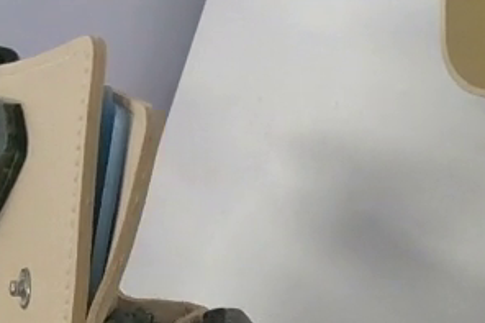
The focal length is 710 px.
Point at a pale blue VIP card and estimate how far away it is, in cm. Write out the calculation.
Location: (117, 122)
Edges: (99, 285), (117, 102)
Size in pixels = sqrt((117 - 99)^2 + (285 - 102)^2) = 184 px
Actual size ≈ 3.4 cm
Distance from the camera = focal length * actual size / size in pixels = 710 * 3.4 / 184 = 13.1 cm
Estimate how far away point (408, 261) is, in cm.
31.0
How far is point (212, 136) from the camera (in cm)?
54.3
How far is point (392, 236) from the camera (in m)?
0.33
